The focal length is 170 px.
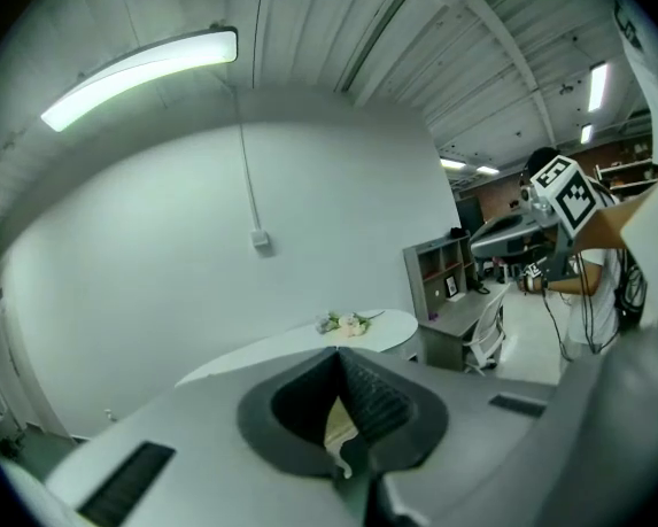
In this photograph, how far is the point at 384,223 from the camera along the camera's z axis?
121.2 centimetres

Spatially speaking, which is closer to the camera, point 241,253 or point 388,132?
point 241,253

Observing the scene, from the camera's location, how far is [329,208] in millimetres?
1089

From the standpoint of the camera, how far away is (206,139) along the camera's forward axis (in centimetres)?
85.0

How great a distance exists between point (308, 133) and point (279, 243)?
0.825 metres

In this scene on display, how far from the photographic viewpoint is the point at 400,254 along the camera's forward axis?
1245 millimetres

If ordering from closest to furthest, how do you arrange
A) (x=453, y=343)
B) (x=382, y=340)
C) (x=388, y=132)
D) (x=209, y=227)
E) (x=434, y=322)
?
(x=382, y=340) < (x=209, y=227) < (x=453, y=343) < (x=434, y=322) < (x=388, y=132)

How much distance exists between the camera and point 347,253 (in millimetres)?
1115

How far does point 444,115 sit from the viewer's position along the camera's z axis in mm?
1509

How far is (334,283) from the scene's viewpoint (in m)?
1.082

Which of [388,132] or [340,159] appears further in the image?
[388,132]

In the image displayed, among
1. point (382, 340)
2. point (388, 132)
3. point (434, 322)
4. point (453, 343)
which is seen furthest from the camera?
point (388, 132)

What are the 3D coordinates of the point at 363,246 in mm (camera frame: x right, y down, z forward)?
(233, -117, 1152)

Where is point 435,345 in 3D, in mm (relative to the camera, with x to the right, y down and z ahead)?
(807, 629, 1115)

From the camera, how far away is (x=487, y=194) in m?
3.545

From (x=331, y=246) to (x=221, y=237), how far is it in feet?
2.139

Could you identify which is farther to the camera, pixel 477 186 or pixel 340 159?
pixel 477 186

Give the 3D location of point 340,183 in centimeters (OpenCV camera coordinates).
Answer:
(7.5, -55.3, 112.1)

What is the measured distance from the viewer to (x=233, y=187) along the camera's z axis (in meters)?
0.916

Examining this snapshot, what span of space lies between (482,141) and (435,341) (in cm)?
367.6

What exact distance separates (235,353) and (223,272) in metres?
0.444

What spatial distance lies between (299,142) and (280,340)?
125.3 cm

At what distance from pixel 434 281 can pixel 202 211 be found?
177.6cm
